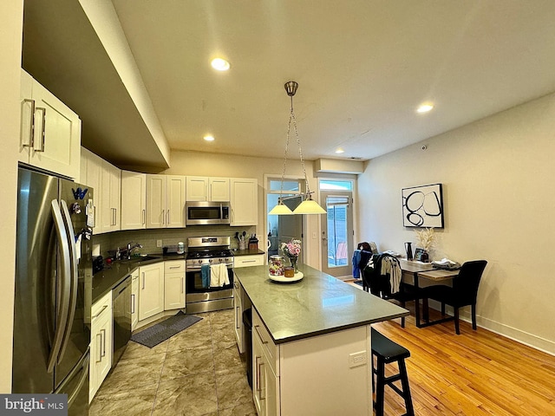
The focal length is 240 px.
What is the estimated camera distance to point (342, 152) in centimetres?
471

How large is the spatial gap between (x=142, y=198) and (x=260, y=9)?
125 inches

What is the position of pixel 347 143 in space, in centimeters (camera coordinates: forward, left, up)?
(416, -124, 114)

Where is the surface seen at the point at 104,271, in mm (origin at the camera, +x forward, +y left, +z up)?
(2787, 2049, -755)

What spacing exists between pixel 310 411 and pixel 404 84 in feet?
9.17

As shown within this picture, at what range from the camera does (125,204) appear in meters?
3.43

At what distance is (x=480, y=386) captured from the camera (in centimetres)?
209

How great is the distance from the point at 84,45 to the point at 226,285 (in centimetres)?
333

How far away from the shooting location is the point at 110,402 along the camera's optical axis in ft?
6.43

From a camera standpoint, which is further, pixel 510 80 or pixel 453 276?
pixel 453 276

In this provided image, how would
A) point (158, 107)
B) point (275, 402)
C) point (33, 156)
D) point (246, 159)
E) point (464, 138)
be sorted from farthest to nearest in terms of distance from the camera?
point (246, 159) → point (464, 138) → point (158, 107) → point (275, 402) → point (33, 156)

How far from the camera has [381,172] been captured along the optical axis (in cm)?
499

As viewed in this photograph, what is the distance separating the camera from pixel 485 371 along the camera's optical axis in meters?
2.29

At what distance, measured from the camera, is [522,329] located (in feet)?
9.20

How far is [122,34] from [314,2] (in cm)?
128

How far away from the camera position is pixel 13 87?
2.10 feet

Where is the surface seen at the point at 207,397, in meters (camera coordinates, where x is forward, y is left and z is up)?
(2.01, 0.60, -1.62)

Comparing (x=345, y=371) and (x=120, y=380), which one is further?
(x=120, y=380)

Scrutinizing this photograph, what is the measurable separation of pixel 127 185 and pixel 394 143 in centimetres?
446

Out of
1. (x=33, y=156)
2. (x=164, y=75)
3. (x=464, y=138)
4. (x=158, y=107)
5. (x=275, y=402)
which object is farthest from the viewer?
(x=464, y=138)

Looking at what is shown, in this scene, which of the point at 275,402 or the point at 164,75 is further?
the point at 164,75

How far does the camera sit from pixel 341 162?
5.30 meters

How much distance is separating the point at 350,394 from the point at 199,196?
3485mm
